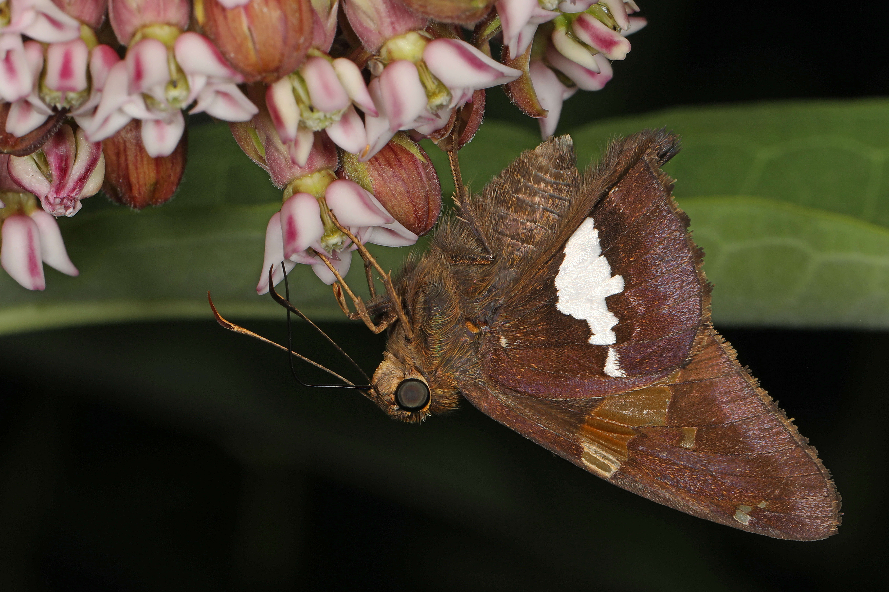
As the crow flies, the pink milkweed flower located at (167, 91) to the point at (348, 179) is 0.011 metres.
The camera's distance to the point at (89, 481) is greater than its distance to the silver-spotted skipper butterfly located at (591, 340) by 0.020 metres.
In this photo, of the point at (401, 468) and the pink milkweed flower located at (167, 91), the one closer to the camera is the pink milkweed flower located at (167, 91).
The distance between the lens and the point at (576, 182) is 0.079 metres.
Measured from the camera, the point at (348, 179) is 0.068 metres away.
